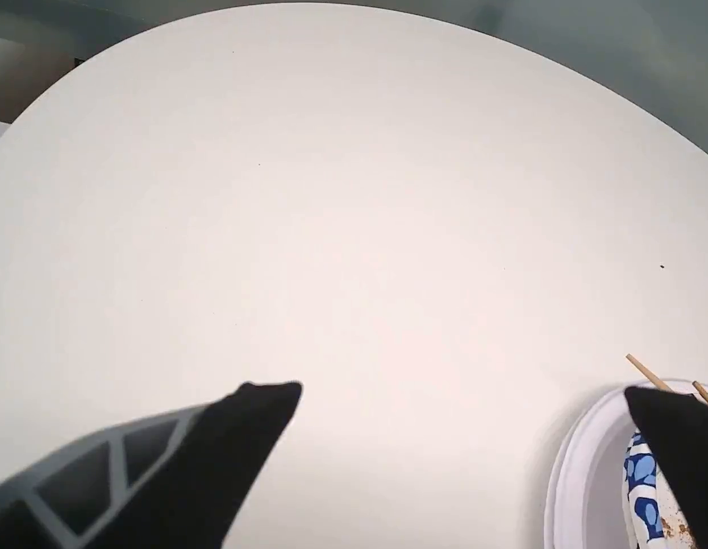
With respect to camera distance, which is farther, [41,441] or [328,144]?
[328,144]

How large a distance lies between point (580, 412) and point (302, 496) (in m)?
0.19

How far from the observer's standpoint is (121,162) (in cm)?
38.6

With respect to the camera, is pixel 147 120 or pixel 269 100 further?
pixel 269 100

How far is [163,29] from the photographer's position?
1.652 feet

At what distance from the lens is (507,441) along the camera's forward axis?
32.3 cm

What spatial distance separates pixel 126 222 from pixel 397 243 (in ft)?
0.59

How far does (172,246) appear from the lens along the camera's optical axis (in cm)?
35.3

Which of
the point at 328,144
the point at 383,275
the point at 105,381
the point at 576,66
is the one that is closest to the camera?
the point at 105,381

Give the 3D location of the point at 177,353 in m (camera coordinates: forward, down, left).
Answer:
(0.308, 0.042, 0.095)

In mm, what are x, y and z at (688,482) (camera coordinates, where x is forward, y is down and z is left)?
(82, 35, -54)

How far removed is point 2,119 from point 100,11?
36.8 centimetres

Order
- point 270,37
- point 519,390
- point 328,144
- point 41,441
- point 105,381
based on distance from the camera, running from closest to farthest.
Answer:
point 41,441
point 105,381
point 519,390
point 328,144
point 270,37

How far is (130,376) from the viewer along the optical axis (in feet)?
0.96

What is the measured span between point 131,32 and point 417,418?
0.86 meters

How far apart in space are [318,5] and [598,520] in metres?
0.59

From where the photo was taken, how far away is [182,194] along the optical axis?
0.38m

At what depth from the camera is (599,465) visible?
11.95 inches

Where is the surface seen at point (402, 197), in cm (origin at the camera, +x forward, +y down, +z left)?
(44.5, -6.2, -3.7)

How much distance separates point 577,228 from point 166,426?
46.6cm

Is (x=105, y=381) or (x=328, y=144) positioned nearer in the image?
(x=105, y=381)

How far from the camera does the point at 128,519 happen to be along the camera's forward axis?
74 millimetres

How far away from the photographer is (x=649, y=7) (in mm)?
761
